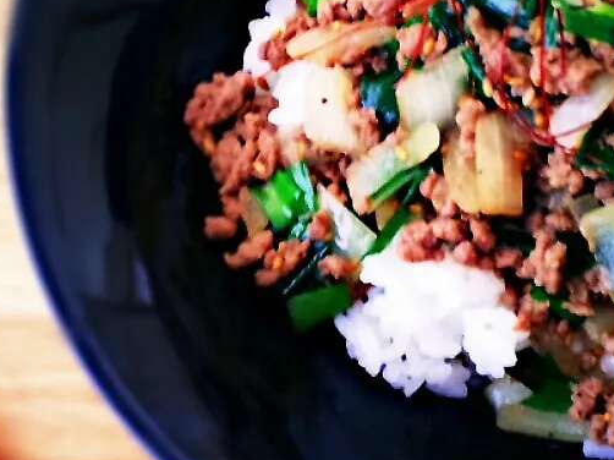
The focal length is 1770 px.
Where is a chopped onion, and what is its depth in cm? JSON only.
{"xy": [338, 43], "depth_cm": 36.8}
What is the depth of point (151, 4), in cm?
36.0
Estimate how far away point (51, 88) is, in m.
0.344
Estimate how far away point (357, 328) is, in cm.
37.4
